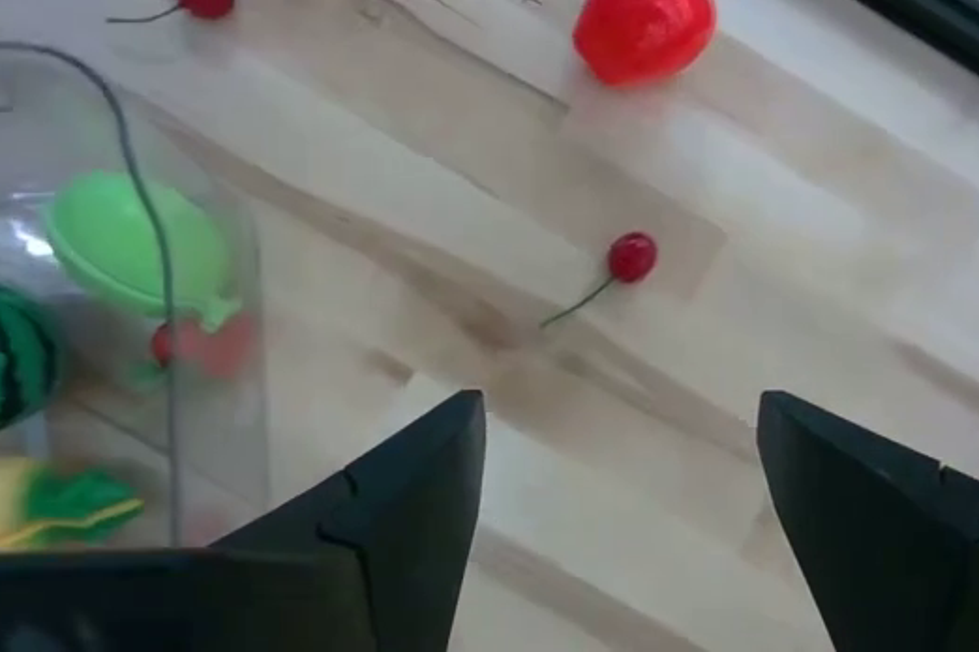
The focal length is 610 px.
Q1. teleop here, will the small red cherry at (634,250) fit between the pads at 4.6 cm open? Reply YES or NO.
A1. YES

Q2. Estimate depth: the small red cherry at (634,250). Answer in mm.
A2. 275

